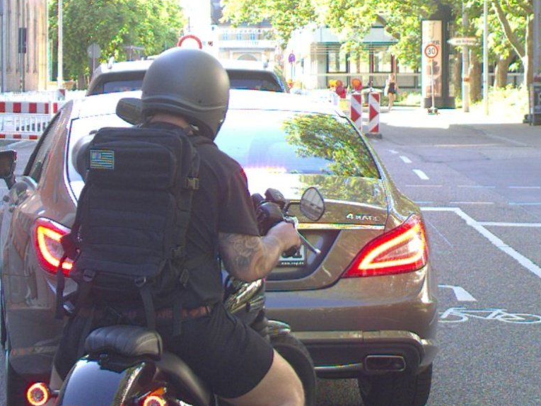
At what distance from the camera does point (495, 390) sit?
11.8 meters

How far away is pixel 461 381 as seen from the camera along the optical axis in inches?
474

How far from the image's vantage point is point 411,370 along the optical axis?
9791mm

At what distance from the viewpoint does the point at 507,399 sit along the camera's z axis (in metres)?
11.4

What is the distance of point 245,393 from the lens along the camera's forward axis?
707 centimetres

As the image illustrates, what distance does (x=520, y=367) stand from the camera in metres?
12.7

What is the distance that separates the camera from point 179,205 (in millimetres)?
6859

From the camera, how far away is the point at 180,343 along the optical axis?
270 inches

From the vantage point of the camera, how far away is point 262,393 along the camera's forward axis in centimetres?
710
